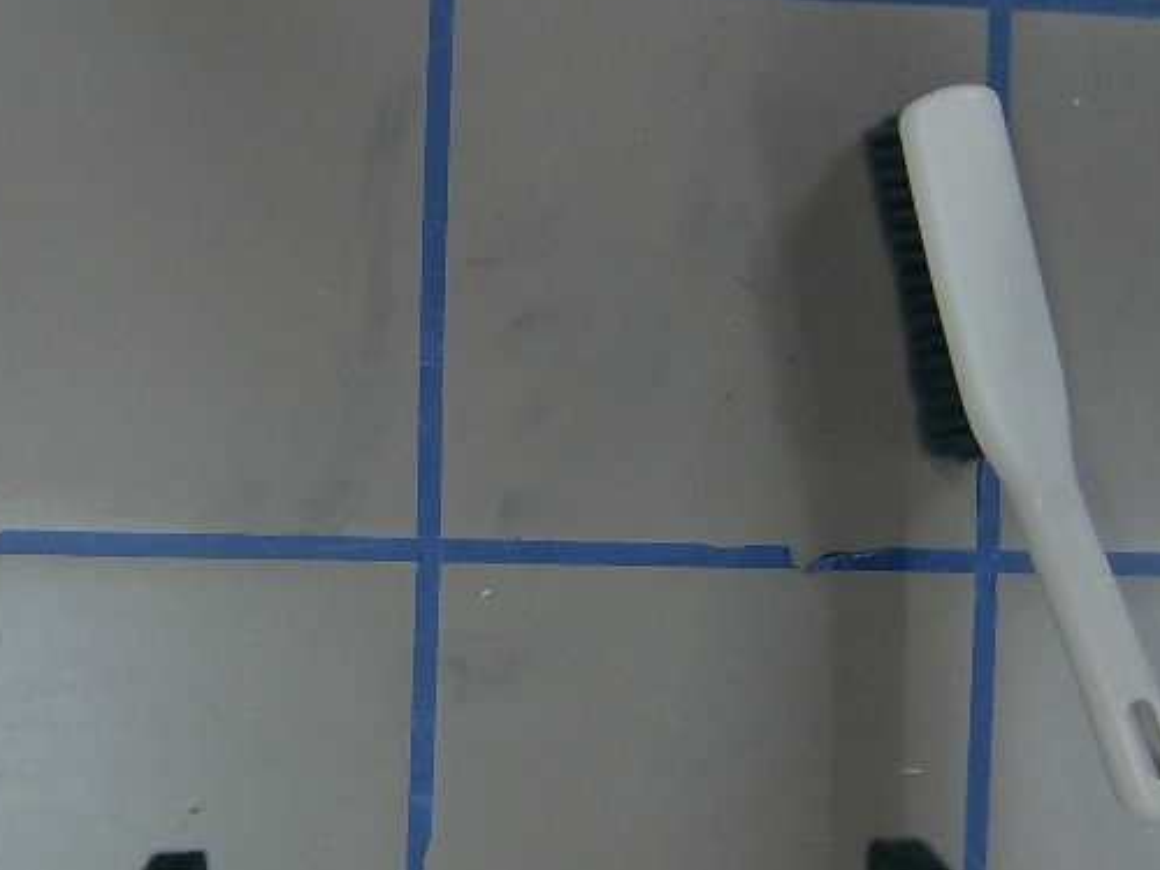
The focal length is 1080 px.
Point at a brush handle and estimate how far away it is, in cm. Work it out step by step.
Position in the image: (1135, 741)
Opposite edges: (1069, 657), (1134, 632)
Apparent size = √((1134 - 1069)² + (657 - 632)²) = 70 px
Real size ≈ 2.3 cm
Depth = focal length × real size / apparent size = 1080 × 2.3 / 70 = 35.5 cm
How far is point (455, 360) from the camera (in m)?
0.439
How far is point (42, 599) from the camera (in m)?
0.434
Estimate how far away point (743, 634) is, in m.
0.449
